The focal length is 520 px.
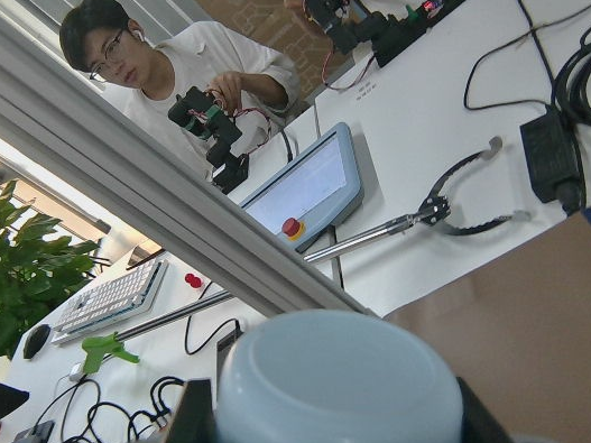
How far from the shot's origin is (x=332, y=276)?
0.763 metres

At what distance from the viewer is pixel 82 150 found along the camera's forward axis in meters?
0.363

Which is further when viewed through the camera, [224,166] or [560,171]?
[224,166]

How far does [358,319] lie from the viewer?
15.1 cm

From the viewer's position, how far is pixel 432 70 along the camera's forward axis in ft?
2.920

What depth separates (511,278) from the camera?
0.469m

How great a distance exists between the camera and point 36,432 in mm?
1109

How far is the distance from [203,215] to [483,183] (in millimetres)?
405

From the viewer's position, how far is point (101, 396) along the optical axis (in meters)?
1.029

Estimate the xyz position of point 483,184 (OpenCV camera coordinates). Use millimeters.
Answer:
(237, -47, 661)

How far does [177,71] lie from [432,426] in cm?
146.3

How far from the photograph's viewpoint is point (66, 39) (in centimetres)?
136.0

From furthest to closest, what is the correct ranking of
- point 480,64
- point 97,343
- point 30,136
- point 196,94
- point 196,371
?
point 196,94 → point 97,343 → point 196,371 → point 480,64 → point 30,136

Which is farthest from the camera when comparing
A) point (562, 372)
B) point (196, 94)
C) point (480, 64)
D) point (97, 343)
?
point (196, 94)

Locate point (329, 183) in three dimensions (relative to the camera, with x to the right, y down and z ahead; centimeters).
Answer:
(5.4, -6.2, 84.6)

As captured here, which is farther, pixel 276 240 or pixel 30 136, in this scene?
pixel 276 240

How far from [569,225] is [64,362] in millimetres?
1177

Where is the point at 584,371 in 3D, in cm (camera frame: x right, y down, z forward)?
(21.1, 11.0, 38.5)

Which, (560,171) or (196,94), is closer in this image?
(560,171)

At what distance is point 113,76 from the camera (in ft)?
4.652

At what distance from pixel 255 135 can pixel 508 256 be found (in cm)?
86.4

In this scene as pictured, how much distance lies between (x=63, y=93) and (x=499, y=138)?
0.535 meters
